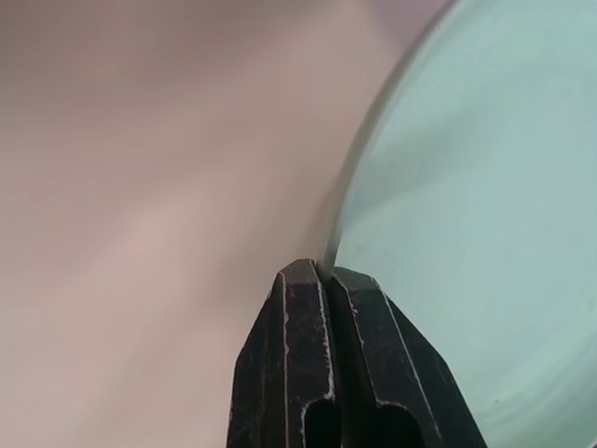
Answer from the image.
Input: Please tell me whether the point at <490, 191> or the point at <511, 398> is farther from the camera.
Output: point at <511, 398>
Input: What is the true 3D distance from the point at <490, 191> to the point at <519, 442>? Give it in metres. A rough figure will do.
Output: 0.10
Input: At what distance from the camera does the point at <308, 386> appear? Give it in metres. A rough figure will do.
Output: 0.06
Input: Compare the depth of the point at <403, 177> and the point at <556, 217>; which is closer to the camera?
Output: point at <403, 177>
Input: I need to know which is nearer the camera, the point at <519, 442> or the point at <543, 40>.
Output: point at <543, 40>
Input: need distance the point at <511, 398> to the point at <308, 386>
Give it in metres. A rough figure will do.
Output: 0.14
